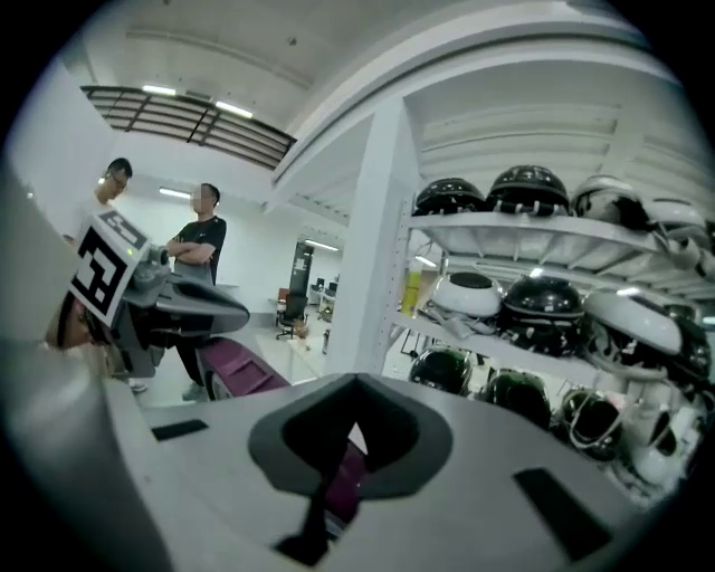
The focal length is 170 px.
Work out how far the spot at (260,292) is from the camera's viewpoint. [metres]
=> Roughly 3.63 m from the viewpoint.
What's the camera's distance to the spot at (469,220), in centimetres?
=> 50 cm, roughly.
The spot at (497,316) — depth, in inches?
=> 20 in, roughly.
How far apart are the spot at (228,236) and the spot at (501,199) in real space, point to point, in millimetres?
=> Just about 4126 mm.
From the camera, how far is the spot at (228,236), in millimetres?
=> 2918 mm from the camera.
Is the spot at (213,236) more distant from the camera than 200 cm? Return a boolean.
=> false
